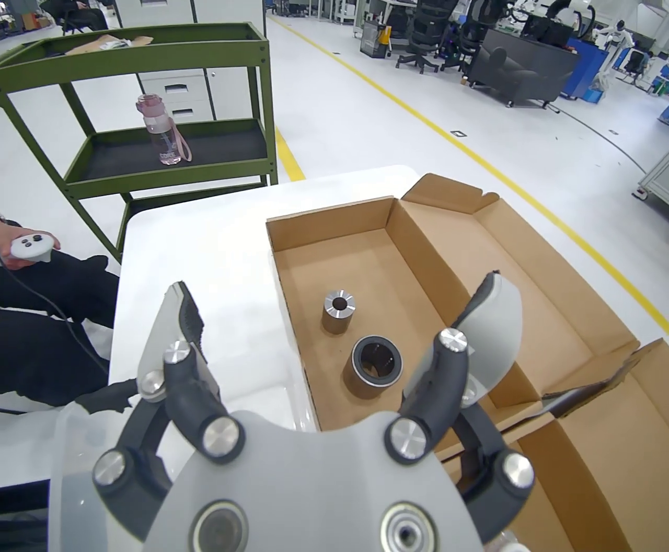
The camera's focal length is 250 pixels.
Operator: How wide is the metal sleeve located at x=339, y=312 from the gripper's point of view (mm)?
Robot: 35 millimeters
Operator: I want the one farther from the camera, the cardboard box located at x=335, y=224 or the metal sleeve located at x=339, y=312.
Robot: the cardboard box
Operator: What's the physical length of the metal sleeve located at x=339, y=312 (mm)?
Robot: 58 millimeters
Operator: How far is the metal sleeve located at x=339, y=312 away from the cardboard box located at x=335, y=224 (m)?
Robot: 0.165 meters
